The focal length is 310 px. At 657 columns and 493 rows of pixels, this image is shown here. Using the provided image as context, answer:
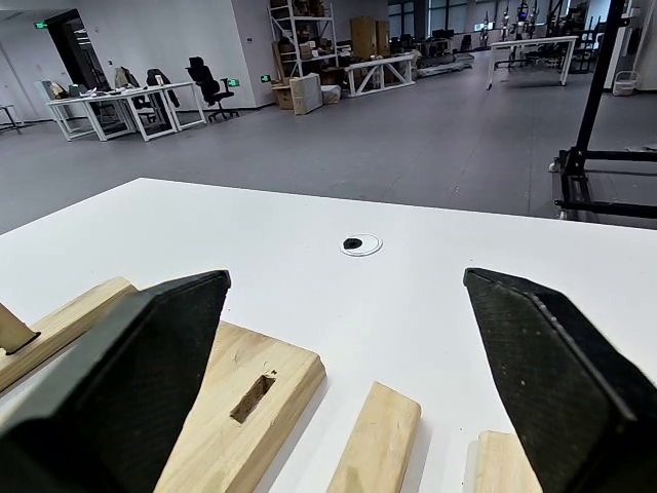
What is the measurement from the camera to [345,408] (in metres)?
0.23

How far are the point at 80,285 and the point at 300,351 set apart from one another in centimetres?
37.7

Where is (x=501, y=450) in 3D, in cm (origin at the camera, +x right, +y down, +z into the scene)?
(9.3, 10.9, 18.0)

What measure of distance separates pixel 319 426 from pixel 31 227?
772mm

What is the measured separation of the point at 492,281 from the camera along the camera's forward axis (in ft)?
0.27

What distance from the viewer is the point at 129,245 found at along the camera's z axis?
513 mm

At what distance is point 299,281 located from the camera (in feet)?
1.22

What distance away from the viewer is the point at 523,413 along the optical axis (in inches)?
2.70

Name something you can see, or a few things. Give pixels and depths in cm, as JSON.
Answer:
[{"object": "seat board", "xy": [240, 412], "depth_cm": 22.2}]

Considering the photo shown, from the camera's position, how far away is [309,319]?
1.037ft

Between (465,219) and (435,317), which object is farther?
(465,219)

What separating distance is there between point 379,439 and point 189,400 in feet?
0.48

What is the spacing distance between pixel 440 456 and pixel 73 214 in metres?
0.82

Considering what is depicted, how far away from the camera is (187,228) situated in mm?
535

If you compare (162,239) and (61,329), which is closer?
(61,329)

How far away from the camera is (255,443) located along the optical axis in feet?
0.64

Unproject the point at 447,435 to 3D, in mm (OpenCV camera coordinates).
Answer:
(72, 116, 208)

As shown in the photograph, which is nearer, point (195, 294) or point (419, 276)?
point (195, 294)
